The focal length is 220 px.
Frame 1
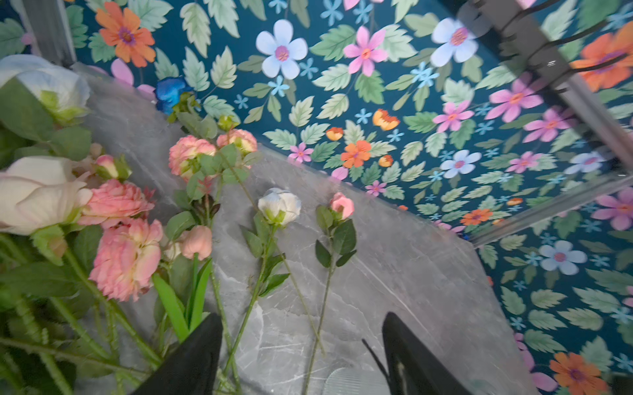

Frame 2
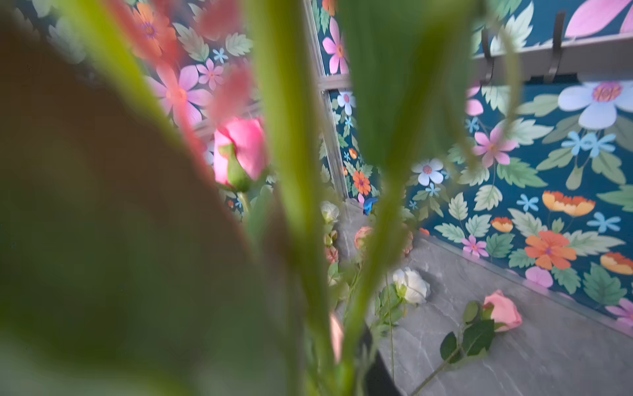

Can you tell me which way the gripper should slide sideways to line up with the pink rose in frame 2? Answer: right
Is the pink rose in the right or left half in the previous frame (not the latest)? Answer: left
